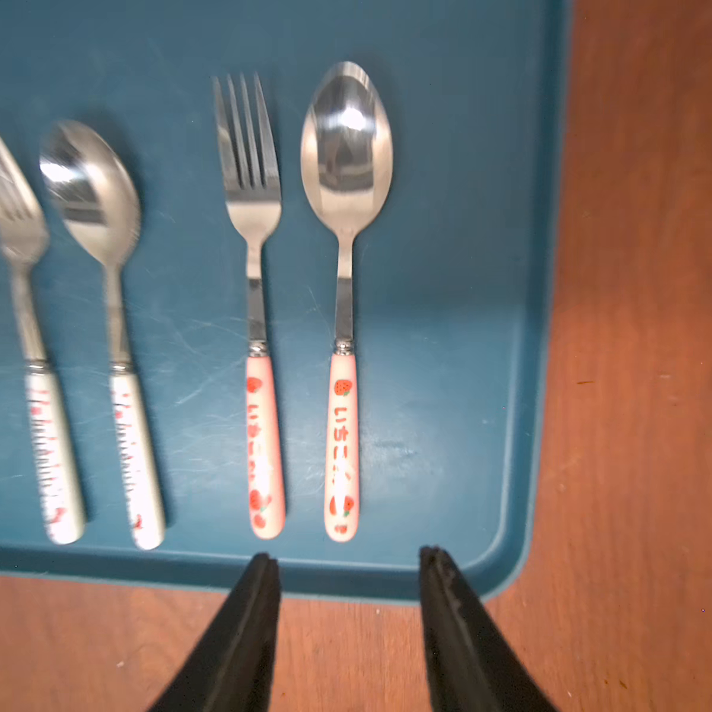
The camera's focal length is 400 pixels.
jaw tip to the pink-handled spoon distance: 0.103 meters.
lateral gap from the gripper to the pink-handled fork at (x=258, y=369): Left by 0.043 meters.
end effector centering move for the blue tray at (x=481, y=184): Right by 0.050 meters / up by 0.071 meters.
gripper-frame up/down to the pink-handled fork: Up by 0.003 meters.
TCP to the pink-handled fork along tool axis: 0.089 meters.
end effector approach offset of the blue tray: 0.112 meters.
